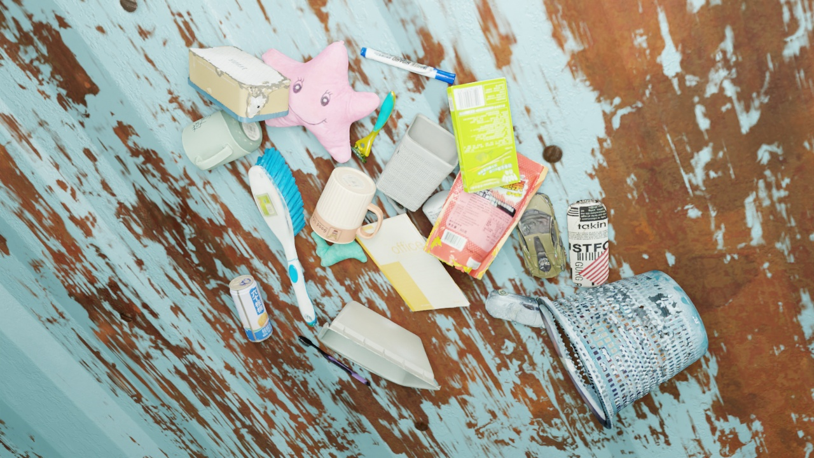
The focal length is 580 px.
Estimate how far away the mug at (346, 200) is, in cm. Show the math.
Opposite edges: (346, 166), (346, 243)
Real size parallel to the image plane ≈ 12.9 cm
Size in pixels = 243 − 166 = 77 px
Distance = focal length × real size ÷ size in pixels = 580 × 12.9 ÷ 77 = 97.2 cm
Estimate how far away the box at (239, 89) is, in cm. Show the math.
Opposite edges: (188, 49), (286, 115)
Real size parallel to the image plane ≈ 17.6 cm
Size in pixels = √((286 − 188)² + (115 − 49)²) = 118 px
Distance = focal length × real size ÷ size in pixels = 580 × 17.6 ÷ 118 = 86.5 cm
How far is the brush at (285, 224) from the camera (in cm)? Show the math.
Opposite edges: (252, 165), (316, 322)
Real size parallel to the image plane ≈ 30.0 cm
Size in pixels = √((316 − 252)² + (322 − 165)²) = 170 px
Distance = focal length × real size ÷ size in pixels = 580 × 30.0 ÷ 170 = 102.4 cm
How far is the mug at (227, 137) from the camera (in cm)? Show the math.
Opposite edges: (185, 153), (259, 122)
Real size parallel to the image plane ≈ 13.1 cm
Size in pixels = √((259 − 185)² + (153 − 122)²) = 80 px
Distance = focal length × real size ÷ size in pixels = 580 × 13.1 ÷ 80 = 95.0 cm
